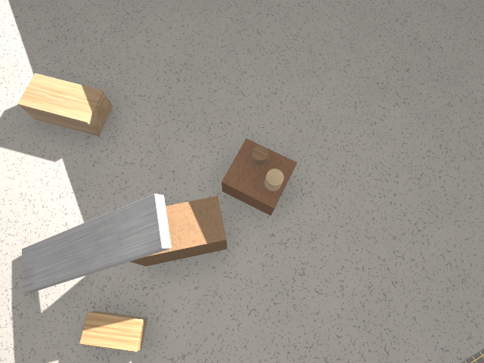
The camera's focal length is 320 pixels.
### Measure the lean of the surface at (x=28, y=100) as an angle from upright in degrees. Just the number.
90

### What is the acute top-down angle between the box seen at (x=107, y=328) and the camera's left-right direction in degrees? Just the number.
7

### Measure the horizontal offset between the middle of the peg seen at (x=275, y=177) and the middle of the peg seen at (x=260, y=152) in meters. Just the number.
0.037

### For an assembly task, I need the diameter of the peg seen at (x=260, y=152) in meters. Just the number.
0.020

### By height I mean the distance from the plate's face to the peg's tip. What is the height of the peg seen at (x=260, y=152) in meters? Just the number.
0.016

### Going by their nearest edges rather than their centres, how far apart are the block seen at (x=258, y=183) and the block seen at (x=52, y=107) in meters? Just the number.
0.191

